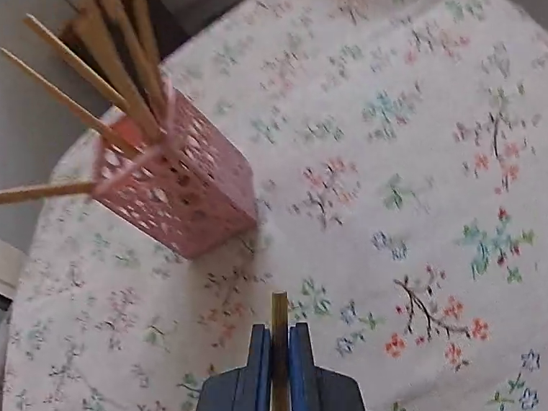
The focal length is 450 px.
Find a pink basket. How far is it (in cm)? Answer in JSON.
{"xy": [186, 188], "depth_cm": 29.6}
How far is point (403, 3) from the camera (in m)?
0.35
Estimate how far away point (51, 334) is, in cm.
39.9
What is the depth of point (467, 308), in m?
0.21
